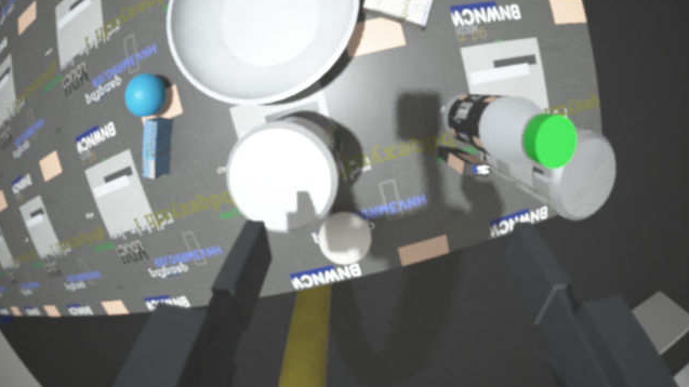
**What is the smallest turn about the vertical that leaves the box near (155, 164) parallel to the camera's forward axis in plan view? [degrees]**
About 9°.

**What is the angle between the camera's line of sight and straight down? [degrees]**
About 18°.

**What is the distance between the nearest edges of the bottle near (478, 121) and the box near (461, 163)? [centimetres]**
About 0.7cm.

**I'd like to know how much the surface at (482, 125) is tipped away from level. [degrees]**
About 90°.

